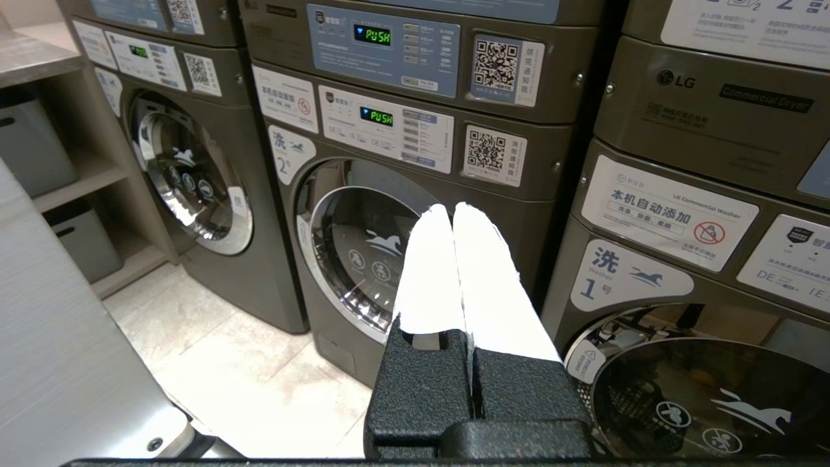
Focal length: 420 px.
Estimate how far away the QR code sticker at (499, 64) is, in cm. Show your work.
True size: about 6.1 cm
Edge pixels: (474, 62), (517, 67)
Size in pixels = sqrt((517 - 474)^2 + (67 - 62)^2) = 43 px
Depth = focal length * true size / size in pixels = 420 * 6.1 / 43 = 59.6 cm
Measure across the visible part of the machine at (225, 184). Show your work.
True size: about 98.3 cm
Edge pixels: (159, 38), (293, 332)
Size in pixels = sqrt((293 - 159)^2 + (332 - 38)^2) = 323 px
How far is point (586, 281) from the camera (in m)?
0.684
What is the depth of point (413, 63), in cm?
65.0
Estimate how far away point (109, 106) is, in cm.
133.0
